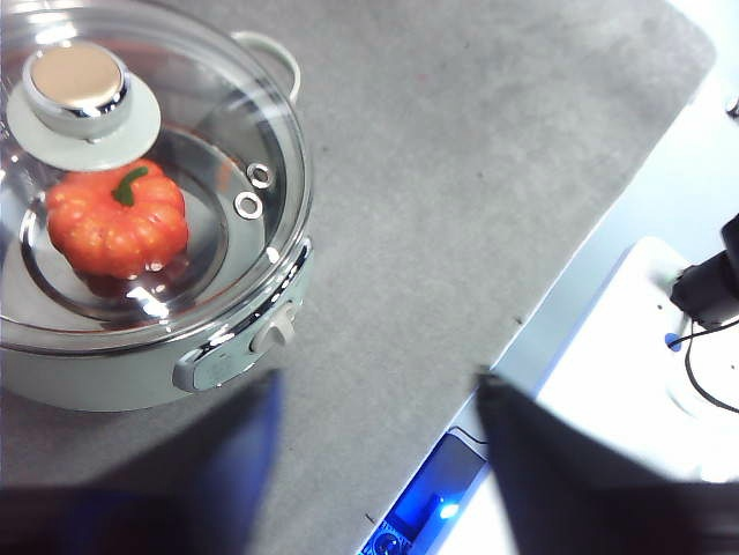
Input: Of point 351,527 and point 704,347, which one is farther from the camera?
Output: The more distant is point 704,347.
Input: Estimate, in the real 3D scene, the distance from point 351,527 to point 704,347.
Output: Straight line: 38.6 centimeters.
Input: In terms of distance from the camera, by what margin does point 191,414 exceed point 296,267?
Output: Around 5.9 centimeters deeper.
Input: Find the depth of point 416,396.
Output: Looks like 43.8 centimeters.
